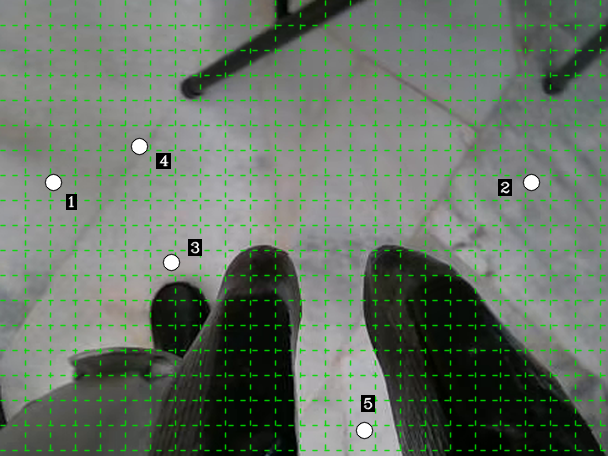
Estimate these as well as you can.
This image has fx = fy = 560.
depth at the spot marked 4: 640 mm
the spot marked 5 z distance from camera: 674 mm
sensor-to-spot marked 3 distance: 643 mm
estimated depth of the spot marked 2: 701 mm
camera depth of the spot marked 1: 629 mm
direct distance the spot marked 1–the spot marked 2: 575 mm
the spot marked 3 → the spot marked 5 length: 306 mm
